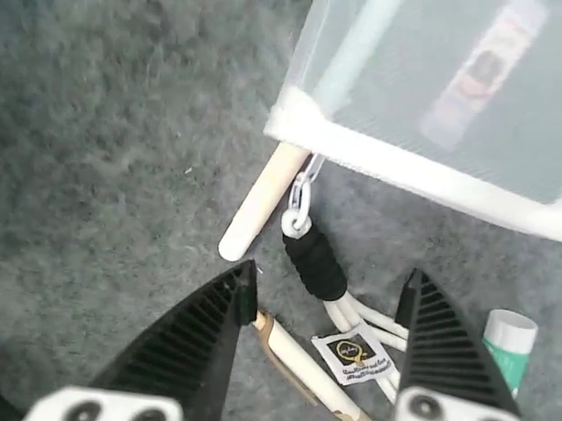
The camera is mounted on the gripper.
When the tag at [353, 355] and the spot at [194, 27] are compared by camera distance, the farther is the tag at [353, 355].
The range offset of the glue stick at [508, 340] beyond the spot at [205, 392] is 0.092m.
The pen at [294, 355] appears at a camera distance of 0.176m.
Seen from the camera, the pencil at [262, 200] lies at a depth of 0.159m.
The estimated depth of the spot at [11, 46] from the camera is 0.145m.
